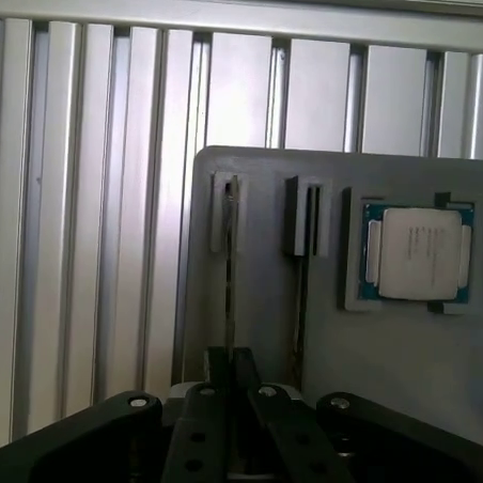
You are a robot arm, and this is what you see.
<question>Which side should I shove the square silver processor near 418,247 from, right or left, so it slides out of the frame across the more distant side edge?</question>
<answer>right</answer>
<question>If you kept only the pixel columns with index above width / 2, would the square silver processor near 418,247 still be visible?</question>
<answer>yes</answer>
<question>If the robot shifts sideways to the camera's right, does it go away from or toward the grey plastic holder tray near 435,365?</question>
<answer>toward</answer>
